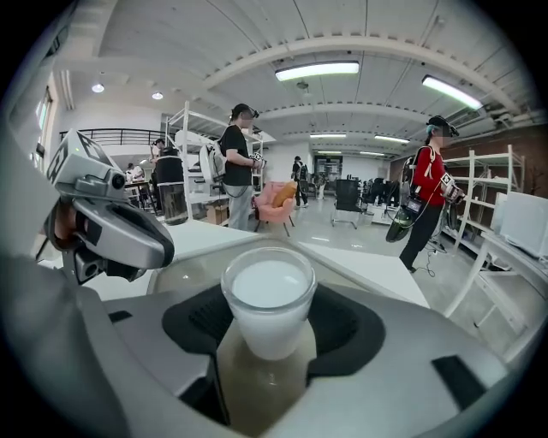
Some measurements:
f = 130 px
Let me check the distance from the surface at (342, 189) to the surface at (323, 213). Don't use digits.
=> One hundred ten centimetres.
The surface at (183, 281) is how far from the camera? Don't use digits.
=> Fifteen centimetres.
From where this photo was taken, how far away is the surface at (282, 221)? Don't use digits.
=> Two hundred seventeen centimetres.
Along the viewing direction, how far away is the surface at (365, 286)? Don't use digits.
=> Fifteen centimetres.
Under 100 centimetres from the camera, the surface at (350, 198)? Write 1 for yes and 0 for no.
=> 0
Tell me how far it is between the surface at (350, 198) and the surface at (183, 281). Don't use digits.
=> Three hundred centimetres.
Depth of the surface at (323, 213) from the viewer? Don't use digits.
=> Three hundred fifty-four centimetres.
